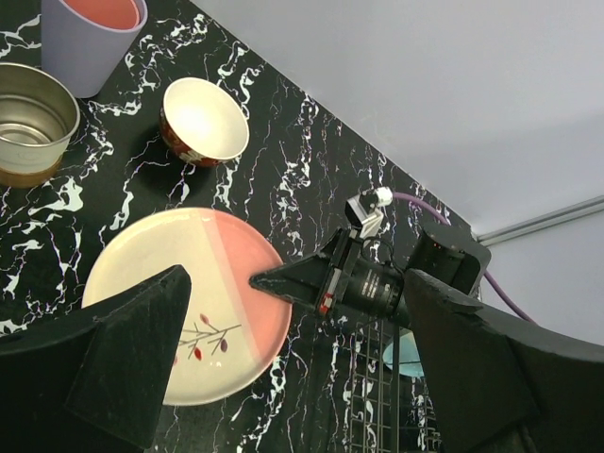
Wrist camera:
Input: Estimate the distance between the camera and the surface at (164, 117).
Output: 16.5 inches.
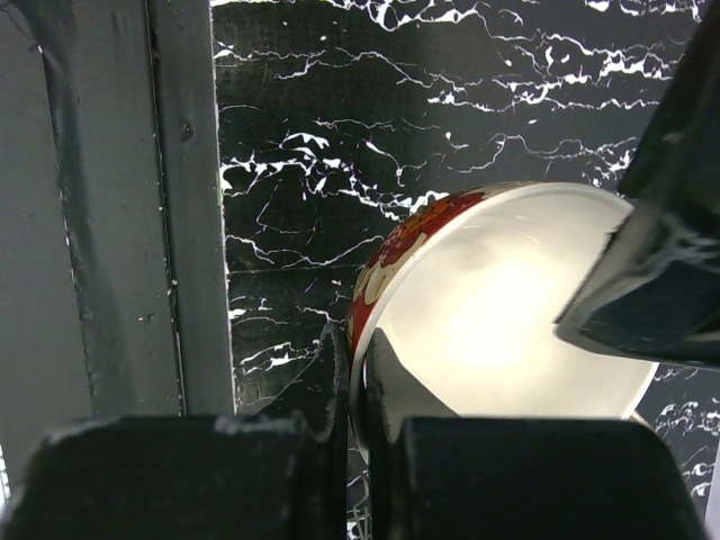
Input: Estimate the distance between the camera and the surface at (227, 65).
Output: 12.4 inches.
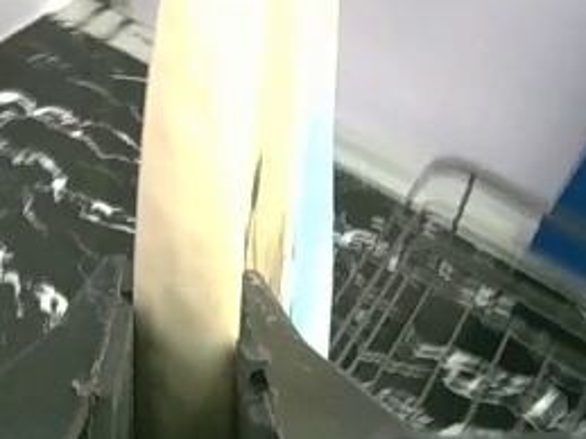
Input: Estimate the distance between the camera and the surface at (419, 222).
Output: 27.8 inches.
